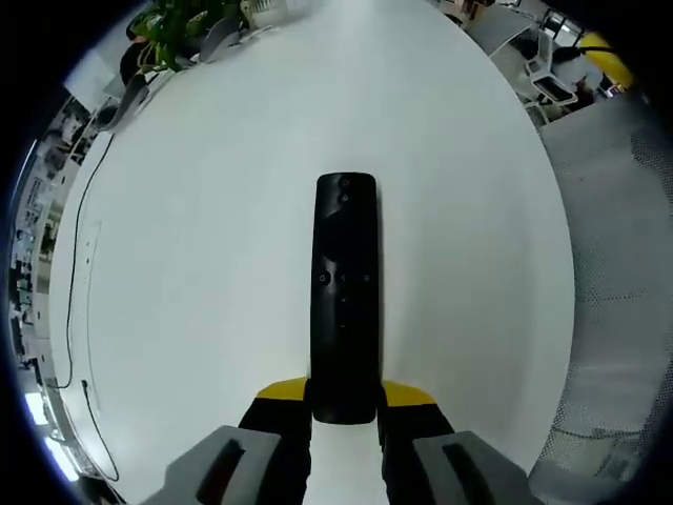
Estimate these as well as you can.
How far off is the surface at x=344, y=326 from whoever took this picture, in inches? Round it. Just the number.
4
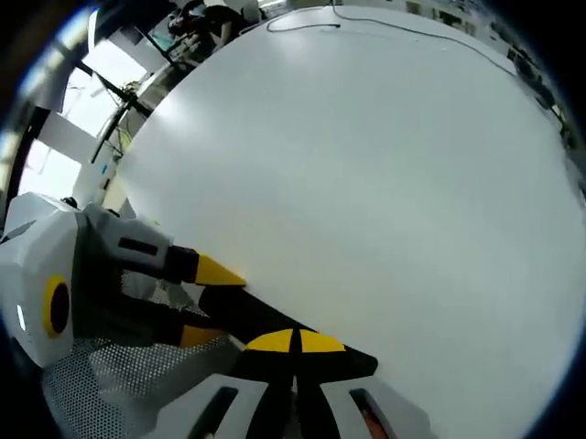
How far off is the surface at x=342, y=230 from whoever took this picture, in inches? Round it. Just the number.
6
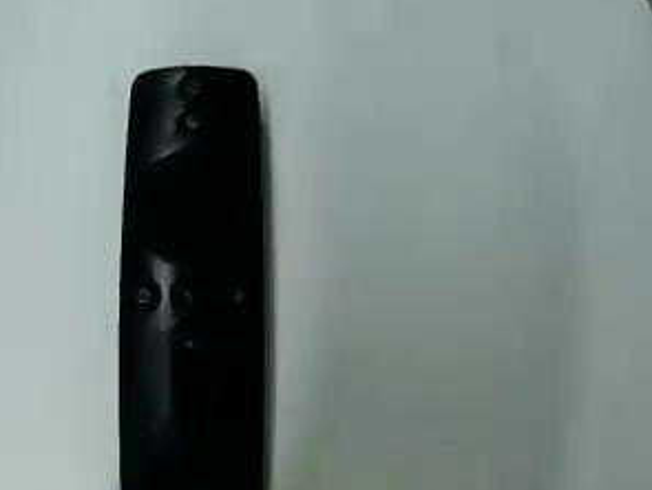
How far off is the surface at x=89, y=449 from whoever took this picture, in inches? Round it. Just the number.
4
